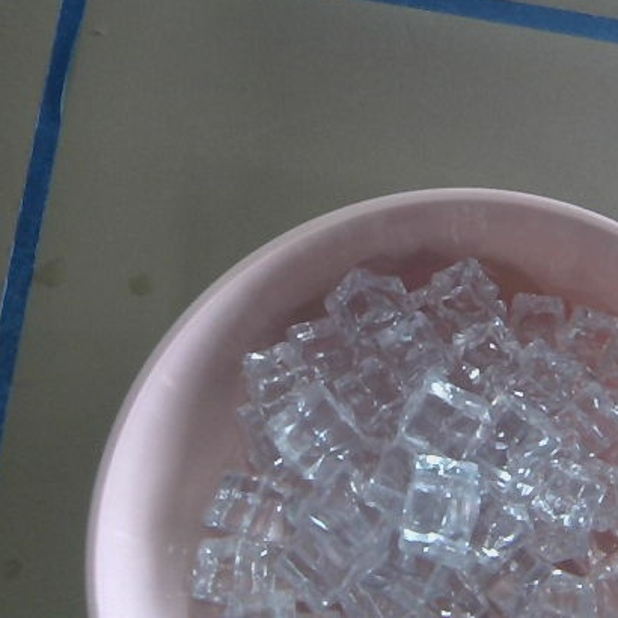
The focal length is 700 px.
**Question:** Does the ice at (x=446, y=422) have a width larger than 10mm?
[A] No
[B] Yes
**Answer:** B

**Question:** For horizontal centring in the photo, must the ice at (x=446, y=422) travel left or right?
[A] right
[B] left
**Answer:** B

